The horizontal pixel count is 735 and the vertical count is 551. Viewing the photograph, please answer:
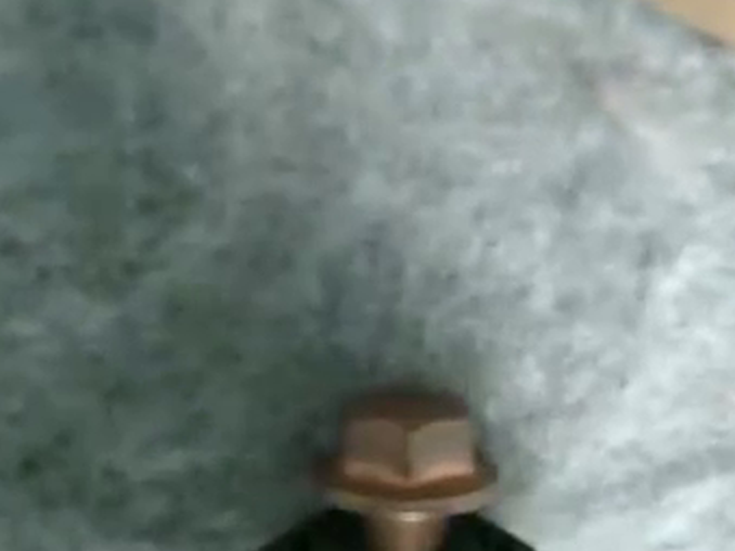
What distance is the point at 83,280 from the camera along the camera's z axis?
4.49 inches

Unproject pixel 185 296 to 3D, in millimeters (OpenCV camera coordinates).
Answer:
(-20, 2, 113)

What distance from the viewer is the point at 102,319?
11.4 cm

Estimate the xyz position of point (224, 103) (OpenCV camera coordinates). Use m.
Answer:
(-0.015, -0.019, 0.111)

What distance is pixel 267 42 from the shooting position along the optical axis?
110 millimetres

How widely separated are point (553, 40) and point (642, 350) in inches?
1.42

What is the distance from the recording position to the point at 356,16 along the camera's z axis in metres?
0.11

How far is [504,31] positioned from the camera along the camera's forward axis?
0.356 ft

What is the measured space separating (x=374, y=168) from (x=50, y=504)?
5.4 cm

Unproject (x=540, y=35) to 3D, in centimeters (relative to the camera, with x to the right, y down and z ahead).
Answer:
(1.9, -2.6, 10.8)

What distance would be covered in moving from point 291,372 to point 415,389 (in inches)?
0.56

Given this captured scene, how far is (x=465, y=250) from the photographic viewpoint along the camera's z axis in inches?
4.36

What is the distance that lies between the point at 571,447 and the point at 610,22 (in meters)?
0.05

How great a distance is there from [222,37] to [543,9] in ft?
0.12

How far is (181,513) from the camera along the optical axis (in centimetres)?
11.5

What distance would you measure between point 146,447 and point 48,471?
12 mm

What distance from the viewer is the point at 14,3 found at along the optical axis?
112 mm

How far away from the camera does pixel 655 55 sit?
10.8 centimetres
